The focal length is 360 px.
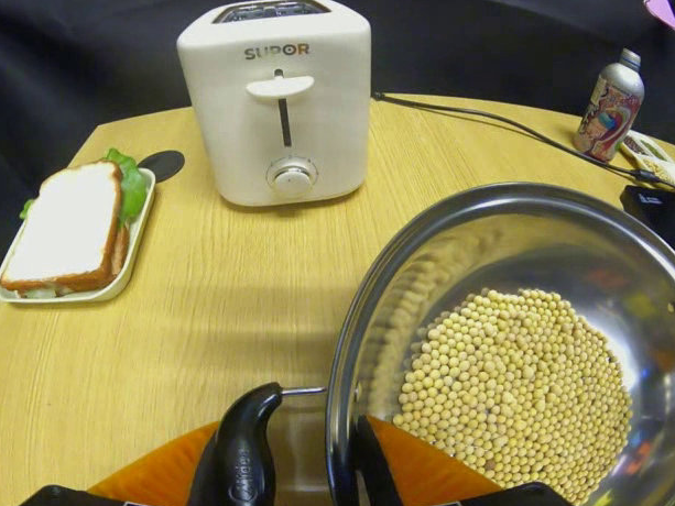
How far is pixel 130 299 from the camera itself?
20.7 centimetres

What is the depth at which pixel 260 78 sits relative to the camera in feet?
0.554

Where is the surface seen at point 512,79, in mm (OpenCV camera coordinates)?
(297, -331, 469)

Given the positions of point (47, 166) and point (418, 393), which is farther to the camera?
point (47, 166)

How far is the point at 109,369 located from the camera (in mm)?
173

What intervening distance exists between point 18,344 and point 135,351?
11.1cm

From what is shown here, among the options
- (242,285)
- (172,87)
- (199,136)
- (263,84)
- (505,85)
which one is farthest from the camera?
(505,85)

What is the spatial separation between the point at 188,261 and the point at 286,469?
0.545 ft

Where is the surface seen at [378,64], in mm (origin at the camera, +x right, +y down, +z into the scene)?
(65, -310, 440)

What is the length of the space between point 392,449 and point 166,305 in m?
0.172

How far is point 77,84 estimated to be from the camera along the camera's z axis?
13.63 inches

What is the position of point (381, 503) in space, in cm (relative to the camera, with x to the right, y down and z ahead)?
(1.5, 7.7, 7.4)

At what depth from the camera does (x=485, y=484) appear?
0.244ft

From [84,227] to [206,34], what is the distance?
16.6 cm

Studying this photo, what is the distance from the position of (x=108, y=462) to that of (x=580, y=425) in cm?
28.1

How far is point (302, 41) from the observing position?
15.6 centimetres

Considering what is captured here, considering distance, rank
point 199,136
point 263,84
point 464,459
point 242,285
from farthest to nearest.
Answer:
point 199,136 → point 242,285 → point 263,84 → point 464,459

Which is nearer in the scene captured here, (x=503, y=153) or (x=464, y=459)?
(x=464, y=459)

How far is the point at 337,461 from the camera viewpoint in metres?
0.102

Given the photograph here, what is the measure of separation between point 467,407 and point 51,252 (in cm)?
28.7

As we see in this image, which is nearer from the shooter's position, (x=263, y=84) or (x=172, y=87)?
(x=263, y=84)

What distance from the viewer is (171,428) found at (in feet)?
0.509

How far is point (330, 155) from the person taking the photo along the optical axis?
0.751ft
